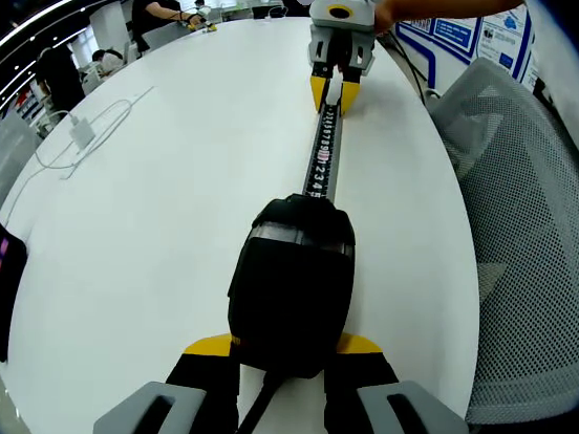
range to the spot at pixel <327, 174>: 20.4 centimetres
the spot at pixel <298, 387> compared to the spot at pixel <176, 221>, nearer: the spot at pixel <298, 387>
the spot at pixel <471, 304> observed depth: 13.8 centimetres
